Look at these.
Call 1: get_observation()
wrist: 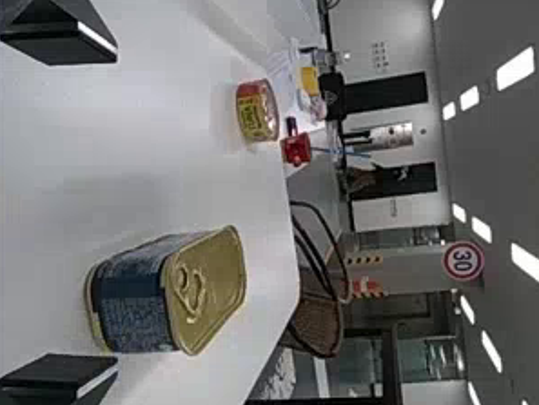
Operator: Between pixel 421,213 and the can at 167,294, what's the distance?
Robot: about 9.31 meters
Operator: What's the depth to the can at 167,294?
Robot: about 0.19 meters
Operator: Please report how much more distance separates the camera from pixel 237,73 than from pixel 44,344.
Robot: about 0.30 meters
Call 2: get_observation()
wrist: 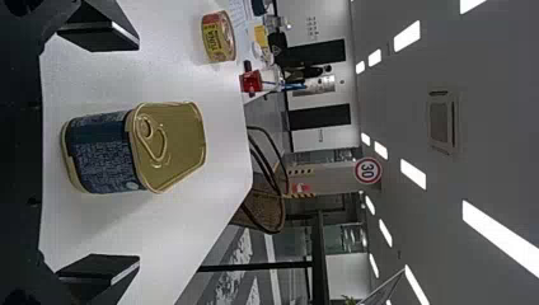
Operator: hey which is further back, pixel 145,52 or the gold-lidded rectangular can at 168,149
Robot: pixel 145,52
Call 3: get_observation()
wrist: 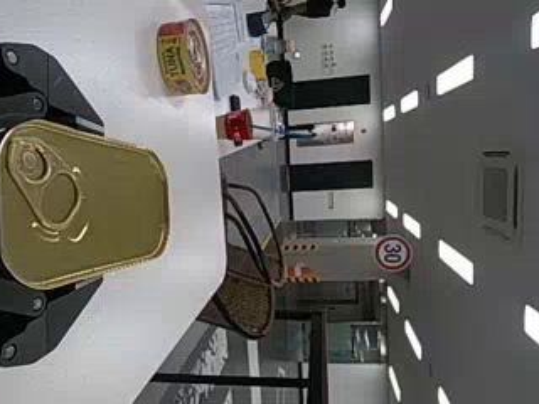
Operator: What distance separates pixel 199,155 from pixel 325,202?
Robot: about 8.81 meters
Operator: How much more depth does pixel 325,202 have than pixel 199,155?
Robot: about 8.69 meters
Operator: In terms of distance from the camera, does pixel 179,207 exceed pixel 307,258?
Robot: no
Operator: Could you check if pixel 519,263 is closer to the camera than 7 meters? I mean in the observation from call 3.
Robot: yes
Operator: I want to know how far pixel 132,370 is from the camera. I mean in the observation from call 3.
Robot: about 0.28 meters
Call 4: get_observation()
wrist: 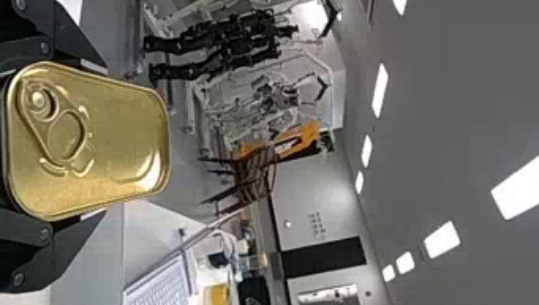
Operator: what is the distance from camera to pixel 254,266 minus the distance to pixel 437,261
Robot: about -3.10 meters
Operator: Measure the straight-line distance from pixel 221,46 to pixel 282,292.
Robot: about 6.24 meters
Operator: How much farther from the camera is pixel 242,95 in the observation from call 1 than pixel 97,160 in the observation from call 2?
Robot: 0.31 meters
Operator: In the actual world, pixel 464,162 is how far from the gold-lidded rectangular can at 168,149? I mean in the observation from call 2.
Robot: about 3.96 meters
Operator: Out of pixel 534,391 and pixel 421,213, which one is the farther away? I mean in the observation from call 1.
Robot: pixel 421,213
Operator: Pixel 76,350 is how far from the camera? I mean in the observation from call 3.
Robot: about 0.22 meters
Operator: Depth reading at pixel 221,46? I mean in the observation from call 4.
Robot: about 2.92 meters
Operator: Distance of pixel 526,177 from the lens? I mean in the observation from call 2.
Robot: about 2.41 meters
